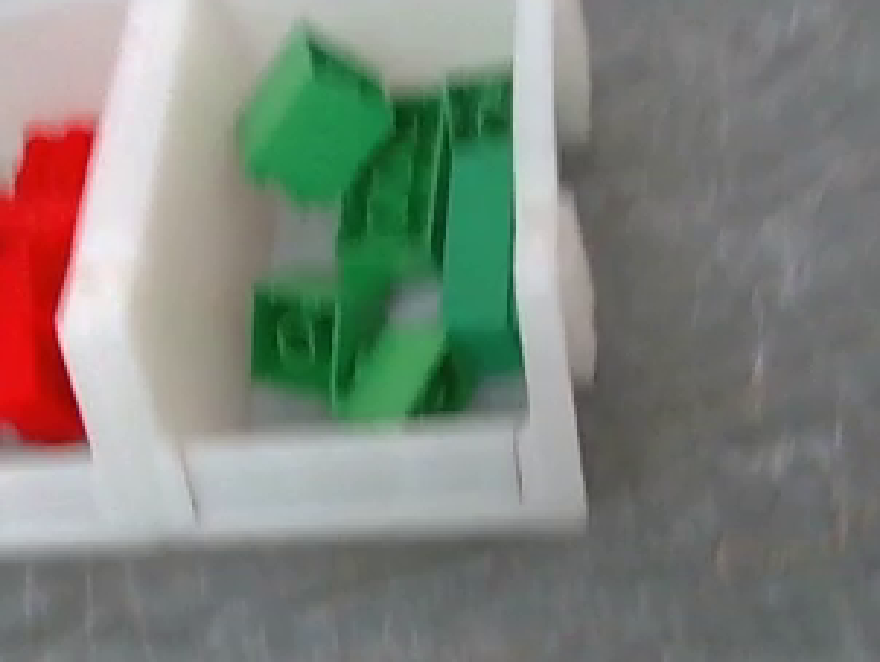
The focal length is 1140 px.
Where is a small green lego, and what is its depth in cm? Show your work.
Pixel: (316, 121)
Edges: (273, 185), (355, 61)
Apparent size = sqrt((355 - 273)^2 + (185 - 61)^2) = 149 px
Physical size ≈ 4.6 cm
Distance from the camera = focal length * physical size / apparent size = 1140 * 4.6 / 149 = 35.2 cm
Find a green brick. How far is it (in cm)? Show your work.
Pixel: (479, 255)
Edges: (474, 144), (484, 374)
Apparent size = sqrt((484 - 474)^2 + (374 - 144)^2) = 230 px
Physical size ≈ 7.0 cm
Distance from the camera = focal length * physical size / apparent size = 1140 * 7.0 / 230 = 34.7 cm
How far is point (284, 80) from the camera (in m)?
0.34
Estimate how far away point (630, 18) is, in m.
0.39
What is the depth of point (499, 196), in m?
0.33
